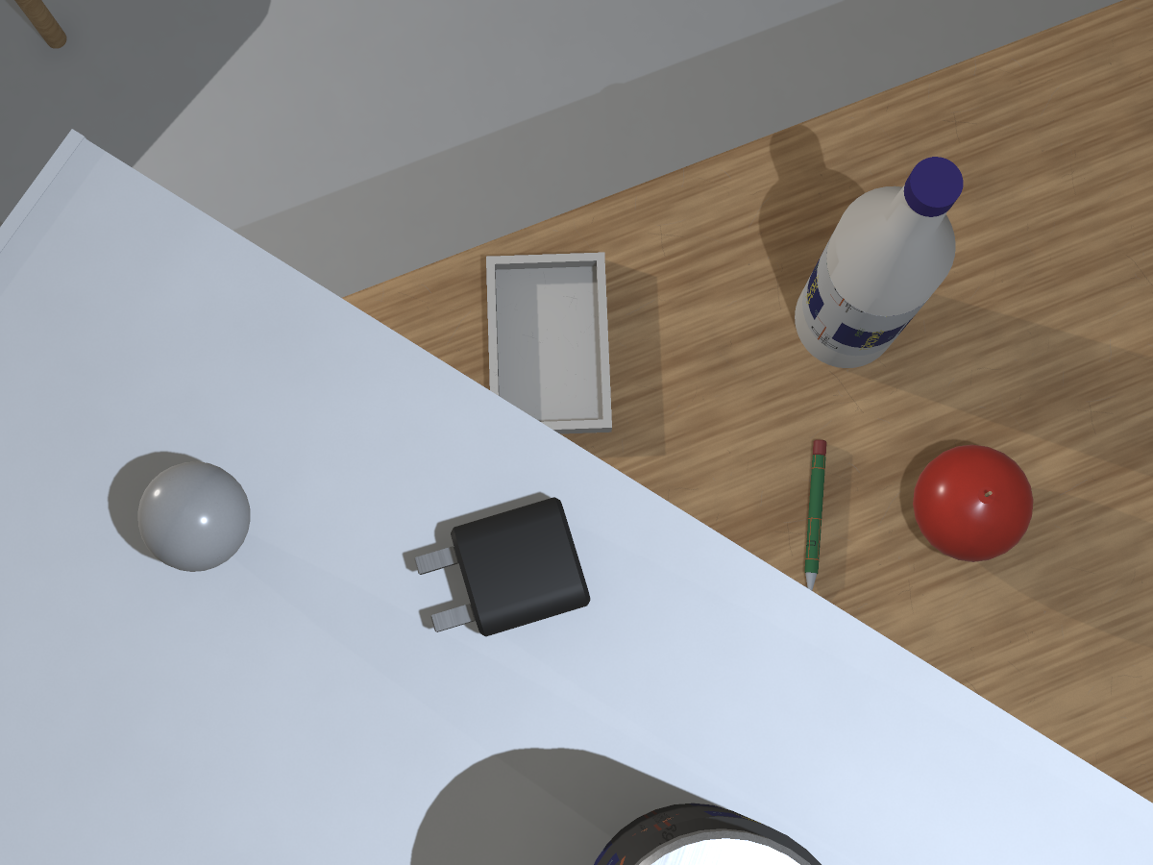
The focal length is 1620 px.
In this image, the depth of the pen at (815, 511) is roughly 117.0 centimetres.
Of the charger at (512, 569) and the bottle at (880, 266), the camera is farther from the bottle.
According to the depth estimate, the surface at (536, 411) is 118.9 centimetres from the camera.
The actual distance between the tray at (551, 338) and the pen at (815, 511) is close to 23.1 centimetres.
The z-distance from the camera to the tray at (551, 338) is 119.9 centimetres.
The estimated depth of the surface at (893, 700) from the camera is 59.7 centimetres.
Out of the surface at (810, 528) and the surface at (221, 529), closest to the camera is the surface at (221, 529).
